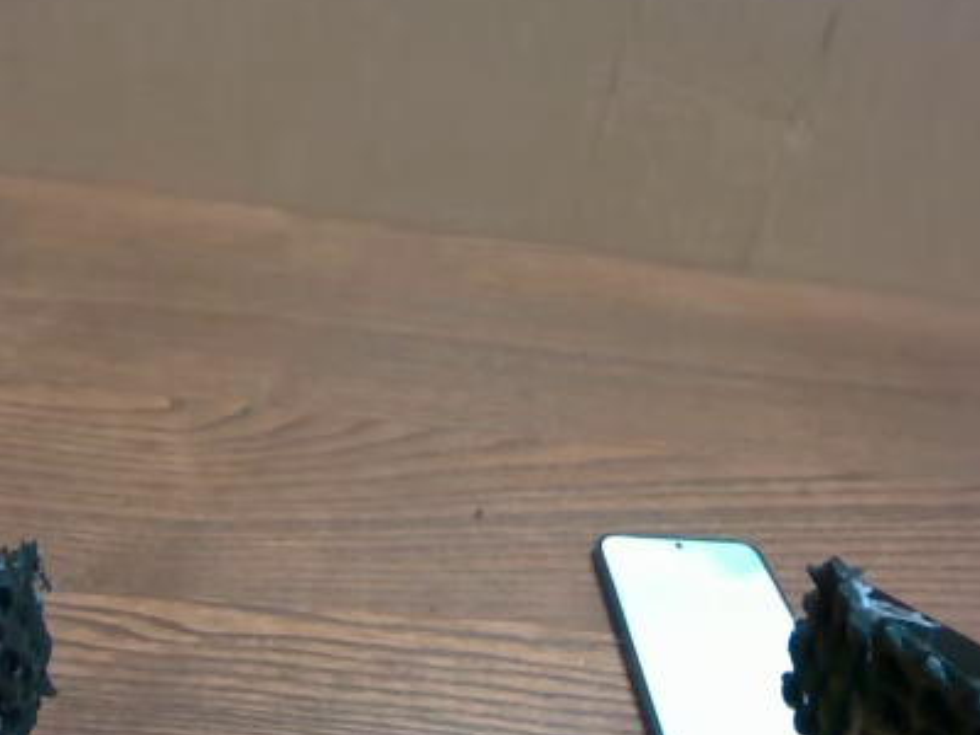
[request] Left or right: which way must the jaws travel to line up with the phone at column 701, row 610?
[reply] Right.
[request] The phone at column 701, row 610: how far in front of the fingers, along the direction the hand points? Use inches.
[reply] Around 6 inches.
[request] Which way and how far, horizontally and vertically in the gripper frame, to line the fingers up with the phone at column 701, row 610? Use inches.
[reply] 4 inches right and 7 inches down.
